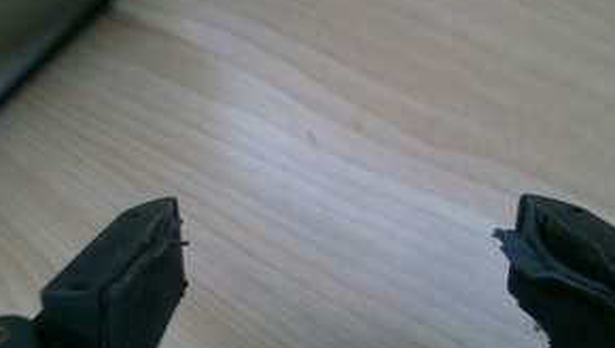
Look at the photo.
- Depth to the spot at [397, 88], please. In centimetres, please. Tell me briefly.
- 17.7 centimetres.
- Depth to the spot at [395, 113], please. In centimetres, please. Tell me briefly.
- 17.1 centimetres.
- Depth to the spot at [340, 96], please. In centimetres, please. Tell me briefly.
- 17.5 centimetres.
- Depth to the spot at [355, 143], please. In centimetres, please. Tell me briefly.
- 16.4 centimetres.
